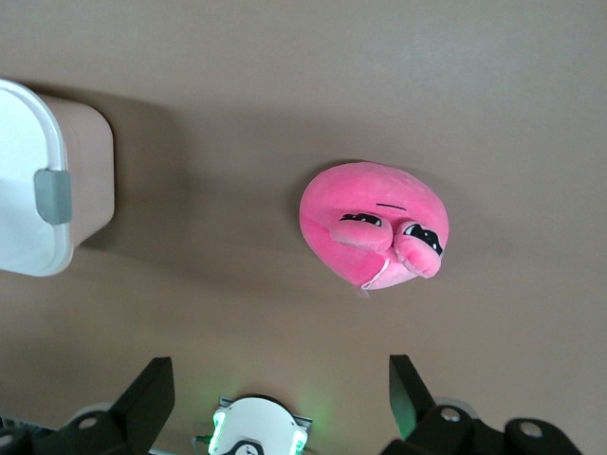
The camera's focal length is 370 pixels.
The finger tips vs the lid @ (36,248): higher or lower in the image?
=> In the image, the finger tips appear lower than the lid @ (36,248).
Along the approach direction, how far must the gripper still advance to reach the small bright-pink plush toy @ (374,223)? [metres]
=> About 0.203 metres.
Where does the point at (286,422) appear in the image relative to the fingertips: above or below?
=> The point at (286,422) appears below the fingertips in the image.
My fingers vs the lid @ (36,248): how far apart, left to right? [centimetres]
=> About 32.4 centimetres left, I think.
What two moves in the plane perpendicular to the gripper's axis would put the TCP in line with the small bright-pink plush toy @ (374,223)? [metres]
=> Move the gripper 0.080 metres right and 0.042 metres up.
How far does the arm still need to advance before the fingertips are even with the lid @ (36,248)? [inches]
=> It's 11.7 inches.
